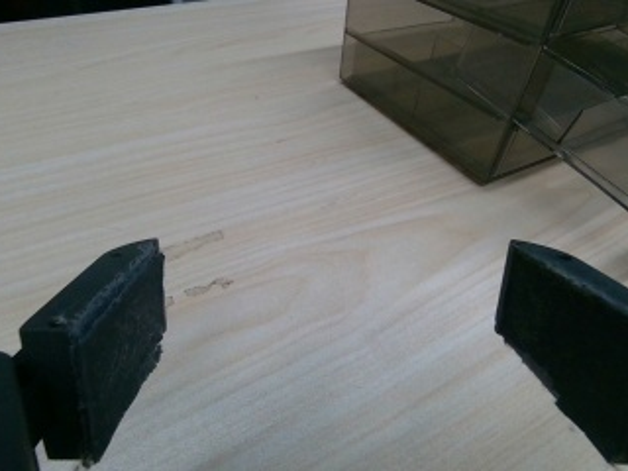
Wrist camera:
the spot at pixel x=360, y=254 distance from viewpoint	18.6 cm
